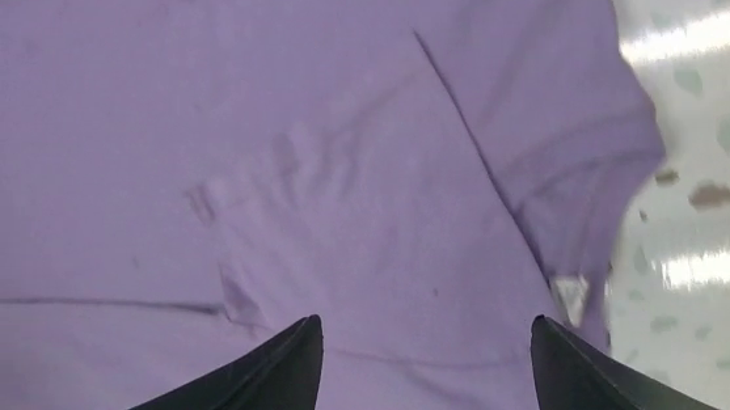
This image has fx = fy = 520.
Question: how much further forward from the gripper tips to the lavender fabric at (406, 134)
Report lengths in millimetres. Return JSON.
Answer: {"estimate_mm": 157}

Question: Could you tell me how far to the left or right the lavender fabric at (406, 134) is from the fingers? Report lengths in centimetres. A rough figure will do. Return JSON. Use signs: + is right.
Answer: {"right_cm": -1}

